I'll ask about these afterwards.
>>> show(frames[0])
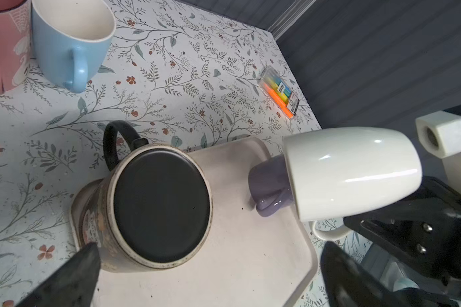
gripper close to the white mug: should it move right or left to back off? left
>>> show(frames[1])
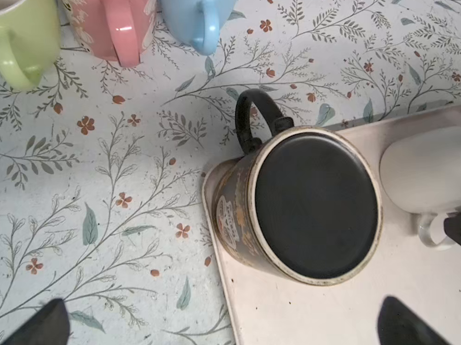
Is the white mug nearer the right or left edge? right
